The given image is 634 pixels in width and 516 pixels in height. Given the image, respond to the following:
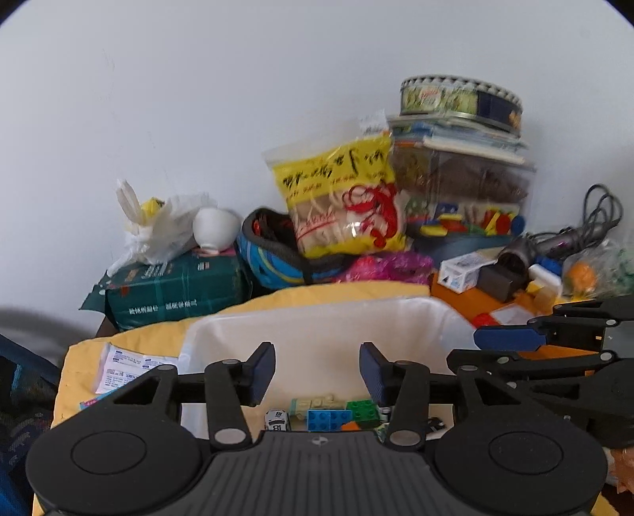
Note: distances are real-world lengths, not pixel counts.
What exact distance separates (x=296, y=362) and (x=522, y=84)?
75.3cm

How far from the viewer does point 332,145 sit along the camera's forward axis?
58.3cm

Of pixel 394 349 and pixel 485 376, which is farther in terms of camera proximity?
pixel 394 349

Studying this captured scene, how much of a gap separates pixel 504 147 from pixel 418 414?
0.528 m

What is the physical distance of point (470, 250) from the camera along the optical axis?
512 mm

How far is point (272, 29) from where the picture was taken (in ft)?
1.463

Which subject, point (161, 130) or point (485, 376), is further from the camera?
point (161, 130)

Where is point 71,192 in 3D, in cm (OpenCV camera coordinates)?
(-56.4, -20.8, 48.4)

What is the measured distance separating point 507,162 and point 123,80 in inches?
30.79

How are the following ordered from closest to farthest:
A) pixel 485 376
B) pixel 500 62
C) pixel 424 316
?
pixel 485 376
pixel 424 316
pixel 500 62

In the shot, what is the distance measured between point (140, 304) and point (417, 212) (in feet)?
1.801

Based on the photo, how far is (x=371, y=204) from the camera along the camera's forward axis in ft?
1.732

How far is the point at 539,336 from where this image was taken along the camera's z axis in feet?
0.497

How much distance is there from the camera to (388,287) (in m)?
0.476

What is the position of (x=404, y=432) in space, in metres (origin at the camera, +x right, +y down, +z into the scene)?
(0.021, 0.035, 0.062)

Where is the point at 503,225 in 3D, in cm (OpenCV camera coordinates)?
(39.2, -12.0, 52.3)

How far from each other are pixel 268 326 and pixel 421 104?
0.450 m

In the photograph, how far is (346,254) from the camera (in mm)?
559

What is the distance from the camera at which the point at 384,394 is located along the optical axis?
0.334 ft

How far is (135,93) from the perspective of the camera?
17.34 inches

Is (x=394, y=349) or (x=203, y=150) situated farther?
(x=203, y=150)

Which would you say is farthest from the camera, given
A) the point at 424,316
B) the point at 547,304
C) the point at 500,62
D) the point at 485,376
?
the point at 500,62

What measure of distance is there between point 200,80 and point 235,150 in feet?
0.590
